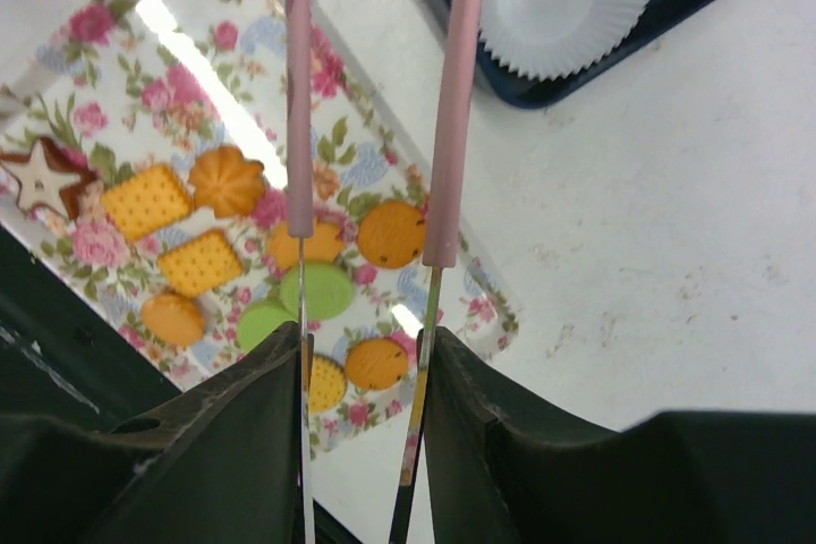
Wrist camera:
<question>Switching this landscape shot to portrait by rotating it 90 degrees to the right, is the orange round near (391, 237) above or below the green round near (264, 316)?</question>
<answer>below</answer>
<question>If the frame were rotated by one half-turn, where would the orange round near (391, 237) sit relative to the green round near (264, 316), right or left?</question>
<answer>left</answer>
